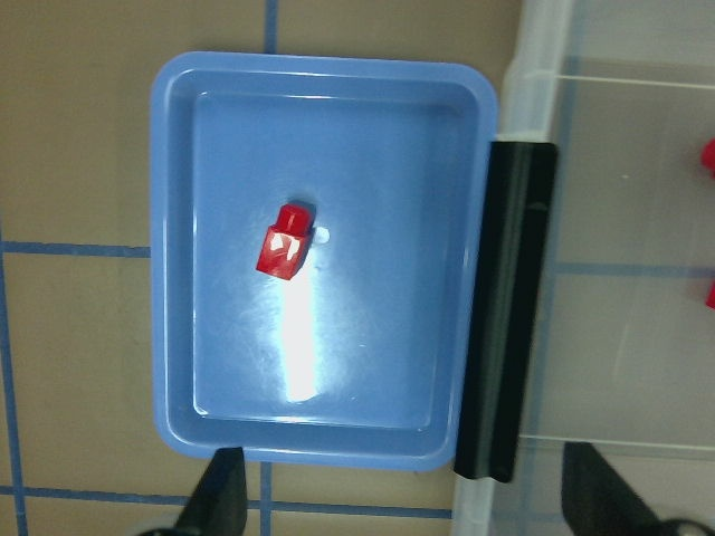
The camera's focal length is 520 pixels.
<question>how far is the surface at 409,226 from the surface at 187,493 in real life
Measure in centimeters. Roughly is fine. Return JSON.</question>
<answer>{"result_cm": 32}</answer>
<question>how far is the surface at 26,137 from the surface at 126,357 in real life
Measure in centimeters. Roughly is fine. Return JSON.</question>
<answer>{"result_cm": 20}</answer>
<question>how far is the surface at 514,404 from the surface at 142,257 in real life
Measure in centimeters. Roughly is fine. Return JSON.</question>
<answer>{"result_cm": 33}</answer>
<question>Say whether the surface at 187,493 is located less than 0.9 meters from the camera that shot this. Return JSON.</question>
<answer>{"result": true}</answer>
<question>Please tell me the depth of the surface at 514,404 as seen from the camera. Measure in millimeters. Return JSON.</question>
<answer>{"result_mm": 263}</answer>
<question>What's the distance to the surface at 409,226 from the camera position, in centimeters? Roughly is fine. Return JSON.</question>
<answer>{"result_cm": 43}</answer>
